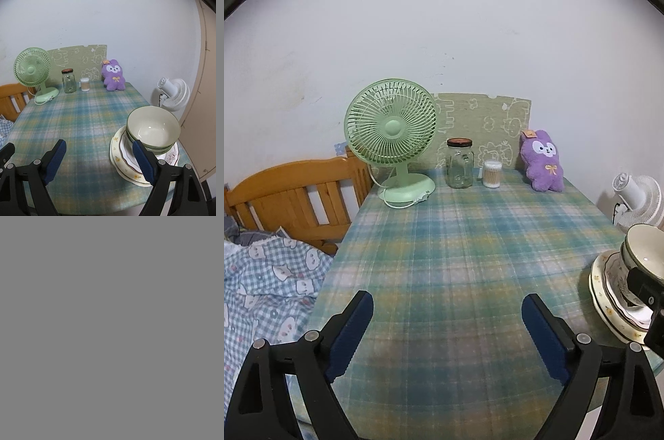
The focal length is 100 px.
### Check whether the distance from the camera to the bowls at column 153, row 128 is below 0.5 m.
Yep.

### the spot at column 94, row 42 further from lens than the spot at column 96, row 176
Yep.

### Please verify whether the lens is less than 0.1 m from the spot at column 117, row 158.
Nope.

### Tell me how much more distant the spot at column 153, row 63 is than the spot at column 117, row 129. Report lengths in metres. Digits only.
0.361

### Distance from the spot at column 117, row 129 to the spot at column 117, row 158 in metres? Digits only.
0.145

